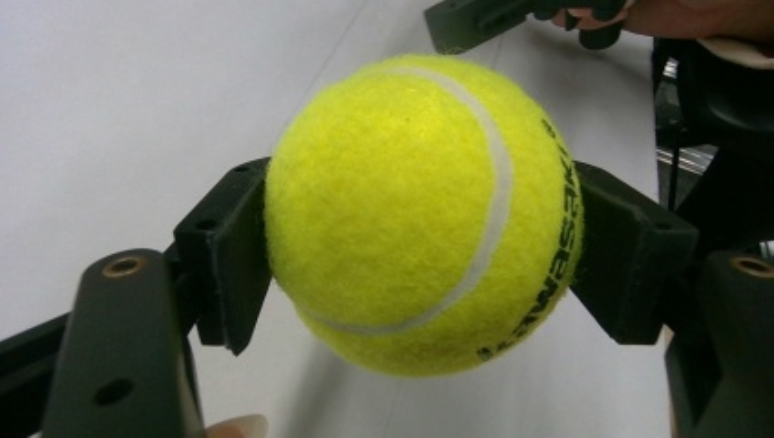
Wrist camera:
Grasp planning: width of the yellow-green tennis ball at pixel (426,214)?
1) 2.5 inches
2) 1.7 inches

1

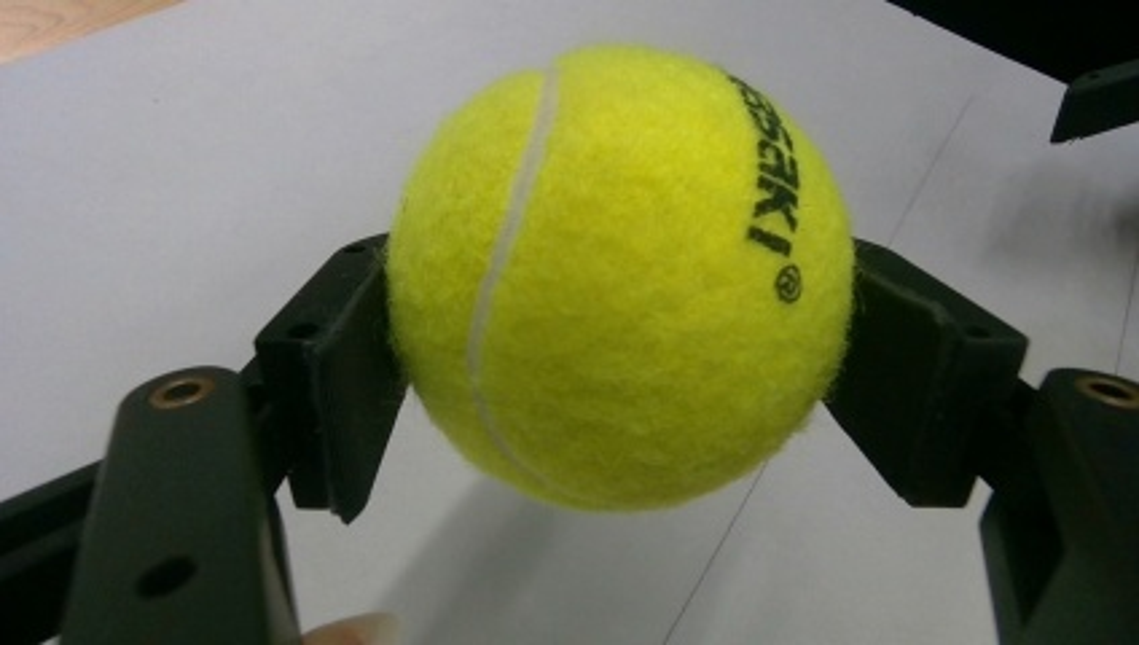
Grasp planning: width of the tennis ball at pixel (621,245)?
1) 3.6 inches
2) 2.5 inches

2

